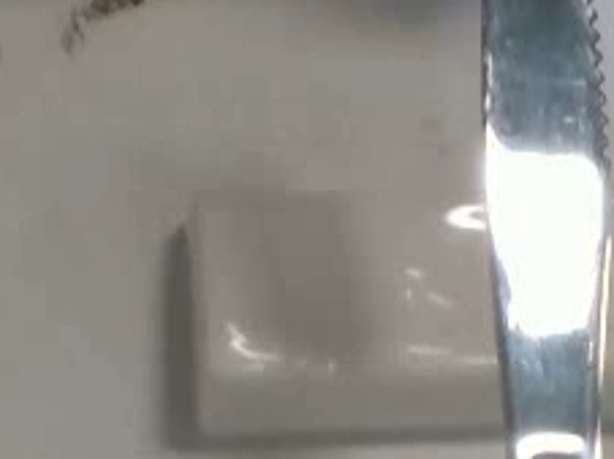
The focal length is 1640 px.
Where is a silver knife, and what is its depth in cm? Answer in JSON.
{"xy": [550, 205], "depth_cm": 18.8}
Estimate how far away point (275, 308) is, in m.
0.282
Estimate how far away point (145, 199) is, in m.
0.311
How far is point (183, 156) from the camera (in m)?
0.316
